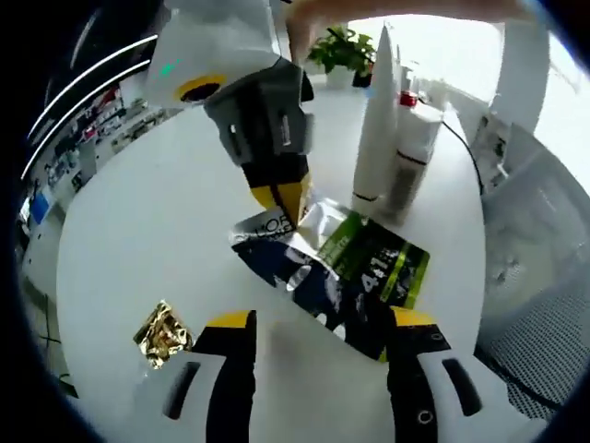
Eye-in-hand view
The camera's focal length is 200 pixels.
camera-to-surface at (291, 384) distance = 4.2 in
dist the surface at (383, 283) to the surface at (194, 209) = 9.3 in
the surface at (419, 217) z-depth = 8.2 in
